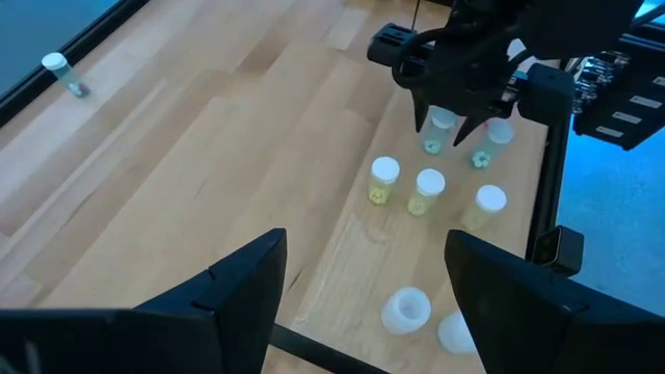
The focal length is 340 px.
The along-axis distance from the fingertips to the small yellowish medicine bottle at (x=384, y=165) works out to 0.22 m.
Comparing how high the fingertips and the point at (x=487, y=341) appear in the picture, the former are higher.
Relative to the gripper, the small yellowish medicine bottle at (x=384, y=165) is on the right.
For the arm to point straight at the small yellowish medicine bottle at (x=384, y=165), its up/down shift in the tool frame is 0.03 m down.
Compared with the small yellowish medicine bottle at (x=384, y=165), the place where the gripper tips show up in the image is lower.
